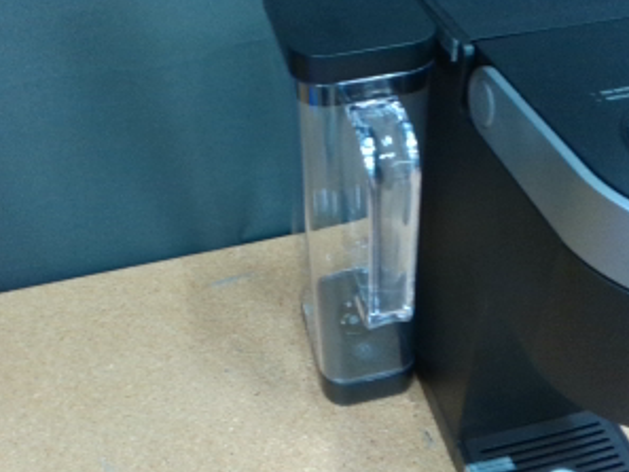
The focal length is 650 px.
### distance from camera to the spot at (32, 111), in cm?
About 54.8 cm.

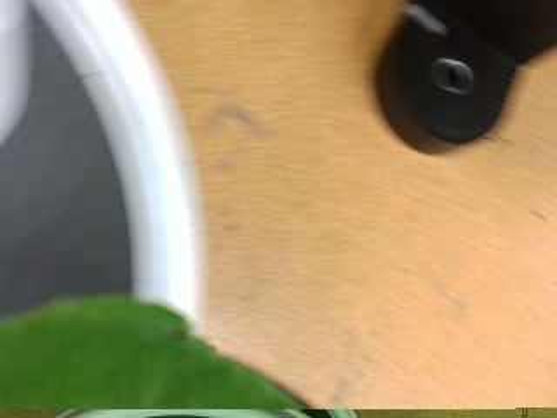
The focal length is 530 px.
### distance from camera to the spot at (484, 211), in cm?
About 45.0 cm.

